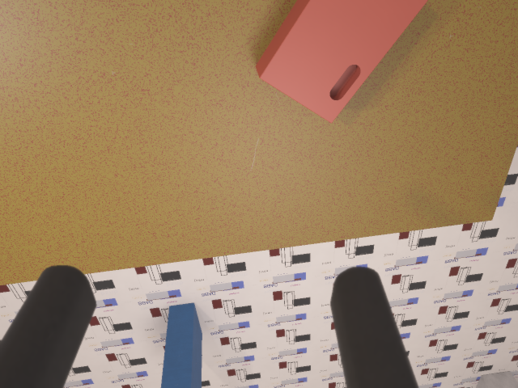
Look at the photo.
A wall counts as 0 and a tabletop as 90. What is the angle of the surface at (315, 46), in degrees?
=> 90
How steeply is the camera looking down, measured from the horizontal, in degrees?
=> 56
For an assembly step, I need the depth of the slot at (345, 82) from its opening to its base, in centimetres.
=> 1.2
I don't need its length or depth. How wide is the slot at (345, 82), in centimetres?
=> 1.4
